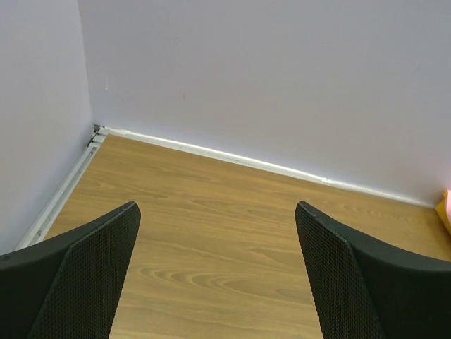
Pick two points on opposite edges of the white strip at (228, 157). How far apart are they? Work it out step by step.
Real span ~ 91.4 cm
Edge pixels: (101, 129), (429, 203)
Apparent span = sqrt((429 - 101)**2 + (203 - 129)**2) = 336 px
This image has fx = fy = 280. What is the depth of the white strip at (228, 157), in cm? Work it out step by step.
Distance from the camera = focal length * real span / apparent span = 280 * 91.4 / 336 = 76.2 cm
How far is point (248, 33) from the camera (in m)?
0.519
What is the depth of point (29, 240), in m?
0.456
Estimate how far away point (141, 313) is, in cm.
41.4
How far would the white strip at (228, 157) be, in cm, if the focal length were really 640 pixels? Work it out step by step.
Distance from the camera = focal length * real span / apparent span = 640 * 91.4 / 336 = 174.1 cm
